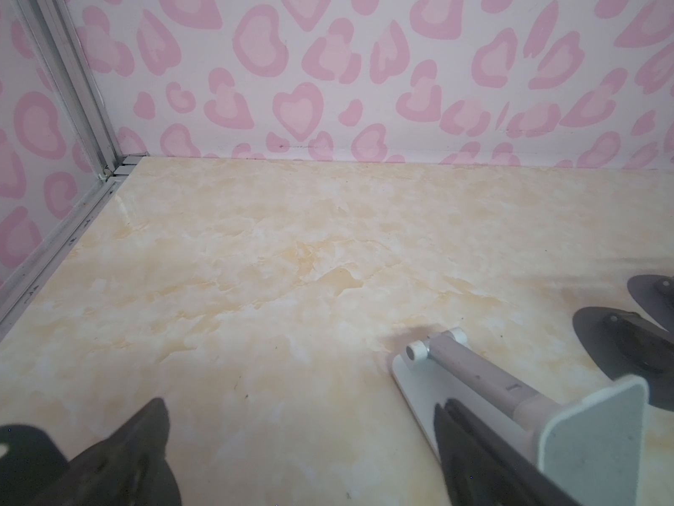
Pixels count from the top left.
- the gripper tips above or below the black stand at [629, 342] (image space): below
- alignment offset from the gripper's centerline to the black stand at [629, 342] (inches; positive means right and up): (10.3, -2.8)
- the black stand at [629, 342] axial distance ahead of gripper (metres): 0.105
